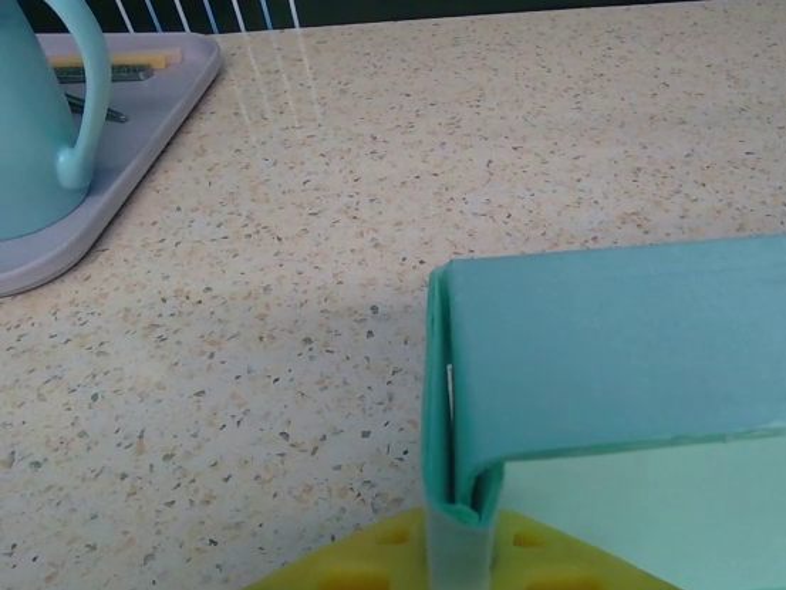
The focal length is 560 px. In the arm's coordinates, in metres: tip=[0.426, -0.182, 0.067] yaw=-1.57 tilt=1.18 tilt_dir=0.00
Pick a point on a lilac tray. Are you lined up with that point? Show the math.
Lilac tray: pixel (157, 103)
Where the gripper would land, going straight down: (462, 543)
Gap right in the image ~ -0.173 m
Gap up in the image ~ 0.264 m
Image right, in the arm's axes = (cos(yaw), sin(yaw)) = (cos(-1.57), sin(-1.57)) = (0.001, -1.000)
Image up, in the arm's axes = (-sin(yaw), cos(yaw)) = (1.000, 0.001)
Move = gap right * image right + gap up * image up = -0.173 * (0.001, -1.000) + 0.264 * (1.000, 0.001) = (0.264, 0.173) m
Target = tip + move = (0.426, -0.182) + (0.264, 0.173) = (0.690, -0.009) m
Length of the move = sqrt(0.264**2 + 0.173**2) = 0.316 m
Lined up (within 0.02 m)? 0.316 >= 0.02, so no
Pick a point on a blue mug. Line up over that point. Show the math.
Blue mug: pixel (46, 155)
Where the gripper would land, going straight down: (462, 543)
Gap right in the image ~ -0.169 m
Gap up in the image ~ 0.164 m
Image right, in the arm's axes = (cos(yaw), sin(yaw)) = (cos(-1.57), sin(-1.57)) = (0.001, -1.000)
Image up, in the arm's axes = (-sin(yaw), cos(yaw)) = (1.000, 0.001)
Move = gap right * image right + gap up * image up = -0.169 * (0.001, -1.000) + 0.164 * (1.000, 0.001) = (0.164, 0.169) m
Target = tip + move = (0.426, -0.182) + (0.164, 0.169) = (0.590, -0.013) m
Length of the move = sqrt(0.164**2 + 0.169**2) = 0.235 m
Lined up to begin with (within 0.02 m)? 0.235 >= 0.02, so no
